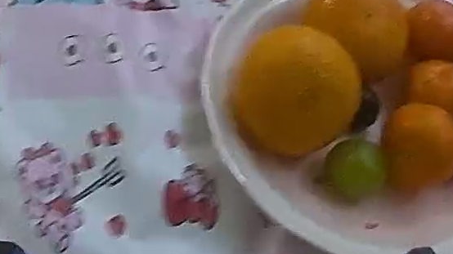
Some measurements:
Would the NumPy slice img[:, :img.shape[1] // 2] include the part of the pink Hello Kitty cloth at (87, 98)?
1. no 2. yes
2.
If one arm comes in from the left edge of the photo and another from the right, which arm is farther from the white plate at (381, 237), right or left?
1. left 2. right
1.
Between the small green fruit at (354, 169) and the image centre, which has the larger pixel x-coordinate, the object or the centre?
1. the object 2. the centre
1.
